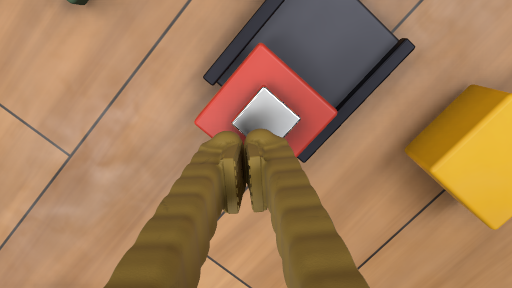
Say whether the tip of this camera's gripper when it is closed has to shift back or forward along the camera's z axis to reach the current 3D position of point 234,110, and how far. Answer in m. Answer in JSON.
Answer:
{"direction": "forward", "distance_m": 0.034}

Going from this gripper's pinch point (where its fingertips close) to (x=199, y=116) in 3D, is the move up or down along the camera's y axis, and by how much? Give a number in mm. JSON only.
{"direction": "up", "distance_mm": 32}

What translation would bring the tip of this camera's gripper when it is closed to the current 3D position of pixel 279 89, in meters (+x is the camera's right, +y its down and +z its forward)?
(0.023, -0.051, 0.030)

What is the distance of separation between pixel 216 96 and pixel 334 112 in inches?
3.37

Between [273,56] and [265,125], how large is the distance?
1.89 inches

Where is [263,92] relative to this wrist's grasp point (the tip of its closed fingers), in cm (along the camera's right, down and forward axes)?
(1.2, -4.8, 2.0)

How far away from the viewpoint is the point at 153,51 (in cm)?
30.9

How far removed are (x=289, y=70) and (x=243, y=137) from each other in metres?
0.058

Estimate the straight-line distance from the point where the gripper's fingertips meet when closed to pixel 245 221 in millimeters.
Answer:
136

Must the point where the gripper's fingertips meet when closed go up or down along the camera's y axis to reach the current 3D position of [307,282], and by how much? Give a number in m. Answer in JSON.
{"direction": "down", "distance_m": 0.025}

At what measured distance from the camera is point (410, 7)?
0.299 metres

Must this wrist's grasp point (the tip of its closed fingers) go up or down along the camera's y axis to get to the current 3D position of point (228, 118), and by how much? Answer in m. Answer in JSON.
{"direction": "up", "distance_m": 0.031}

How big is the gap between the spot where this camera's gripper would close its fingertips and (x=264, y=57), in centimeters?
7.7

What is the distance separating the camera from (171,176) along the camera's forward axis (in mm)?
341

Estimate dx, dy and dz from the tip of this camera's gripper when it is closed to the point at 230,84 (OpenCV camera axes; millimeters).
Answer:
(-11, -54, 29)

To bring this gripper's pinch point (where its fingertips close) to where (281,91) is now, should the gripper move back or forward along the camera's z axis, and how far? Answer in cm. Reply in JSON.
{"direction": "forward", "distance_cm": 3.0}

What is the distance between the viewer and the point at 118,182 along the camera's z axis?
34.3cm

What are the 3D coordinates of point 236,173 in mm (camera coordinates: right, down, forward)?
(-10, 16, 199)

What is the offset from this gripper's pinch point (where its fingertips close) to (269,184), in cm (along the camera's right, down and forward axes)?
(1.3, 0.6, -6.1)

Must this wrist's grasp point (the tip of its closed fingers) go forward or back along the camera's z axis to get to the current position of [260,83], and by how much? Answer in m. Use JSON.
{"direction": "forward", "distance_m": 0.029}
